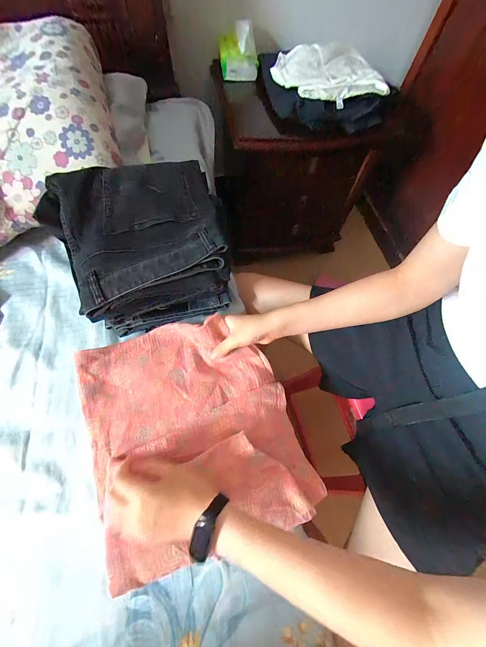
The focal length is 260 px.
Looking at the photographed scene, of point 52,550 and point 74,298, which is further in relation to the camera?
point 74,298

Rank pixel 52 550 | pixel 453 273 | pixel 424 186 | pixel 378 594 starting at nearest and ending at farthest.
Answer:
1. pixel 378 594
2. pixel 453 273
3. pixel 52 550
4. pixel 424 186

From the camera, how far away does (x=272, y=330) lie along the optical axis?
391 millimetres

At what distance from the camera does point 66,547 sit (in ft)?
1.146

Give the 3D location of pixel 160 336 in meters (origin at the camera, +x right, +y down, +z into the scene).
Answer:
(-0.140, 0.022, 0.444)

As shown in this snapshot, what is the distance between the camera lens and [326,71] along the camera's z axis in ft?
2.309

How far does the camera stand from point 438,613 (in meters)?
0.205

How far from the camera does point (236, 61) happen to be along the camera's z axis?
0.740 m

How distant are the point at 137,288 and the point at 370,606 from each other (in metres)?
0.423

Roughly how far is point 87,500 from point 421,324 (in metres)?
0.548

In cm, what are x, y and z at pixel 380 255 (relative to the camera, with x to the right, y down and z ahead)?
(53.2, -26.5, 101.6)

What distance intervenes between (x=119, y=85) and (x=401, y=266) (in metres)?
0.821

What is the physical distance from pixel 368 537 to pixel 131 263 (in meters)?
0.562

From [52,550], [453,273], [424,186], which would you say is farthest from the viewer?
[424,186]

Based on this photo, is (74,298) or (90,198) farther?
(74,298)

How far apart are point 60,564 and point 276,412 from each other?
0.351 metres

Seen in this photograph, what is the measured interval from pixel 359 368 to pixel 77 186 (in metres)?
0.579

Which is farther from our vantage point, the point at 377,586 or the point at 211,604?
the point at 211,604

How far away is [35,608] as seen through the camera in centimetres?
32.1

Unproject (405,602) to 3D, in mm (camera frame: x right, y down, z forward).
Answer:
(135, 232, 217)

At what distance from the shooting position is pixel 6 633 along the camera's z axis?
1.021 ft

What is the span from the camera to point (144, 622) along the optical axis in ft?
1.053

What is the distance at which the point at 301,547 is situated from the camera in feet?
0.850
